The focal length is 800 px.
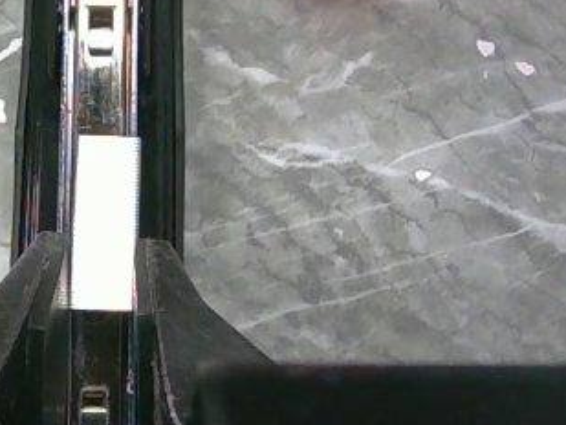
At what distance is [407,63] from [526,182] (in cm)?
4.0

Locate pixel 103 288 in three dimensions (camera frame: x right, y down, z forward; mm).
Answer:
(-33, 14, 144)

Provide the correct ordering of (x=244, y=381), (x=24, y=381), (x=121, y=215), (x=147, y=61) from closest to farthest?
1. (x=244, y=381)
2. (x=24, y=381)
3. (x=121, y=215)
4. (x=147, y=61)

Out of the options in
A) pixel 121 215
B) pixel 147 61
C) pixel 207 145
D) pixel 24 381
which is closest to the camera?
pixel 24 381

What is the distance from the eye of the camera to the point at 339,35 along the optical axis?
0.197 metres

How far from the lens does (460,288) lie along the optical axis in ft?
0.655

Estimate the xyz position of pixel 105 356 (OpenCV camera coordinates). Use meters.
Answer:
(-0.035, 0.028, 0.152)

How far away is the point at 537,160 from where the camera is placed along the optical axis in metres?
0.204

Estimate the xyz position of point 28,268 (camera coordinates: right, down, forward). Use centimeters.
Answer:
(-4.0, 0.9, 12.2)

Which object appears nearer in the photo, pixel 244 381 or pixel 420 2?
pixel 244 381

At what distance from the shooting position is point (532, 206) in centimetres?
20.3

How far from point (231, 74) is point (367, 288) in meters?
0.060

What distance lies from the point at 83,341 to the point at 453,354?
0.299ft

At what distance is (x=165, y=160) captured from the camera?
0.593ft

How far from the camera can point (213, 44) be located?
192mm

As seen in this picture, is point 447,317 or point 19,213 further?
point 447,317

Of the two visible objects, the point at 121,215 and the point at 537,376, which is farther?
the point at 121,215

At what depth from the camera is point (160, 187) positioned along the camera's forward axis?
7.03 inches

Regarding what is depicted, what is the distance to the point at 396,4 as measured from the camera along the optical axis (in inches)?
7.88

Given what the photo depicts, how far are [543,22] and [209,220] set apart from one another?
9.5 centimetres

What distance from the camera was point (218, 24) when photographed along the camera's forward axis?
19.2 cm

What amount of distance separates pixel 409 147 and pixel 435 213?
17 millimetres
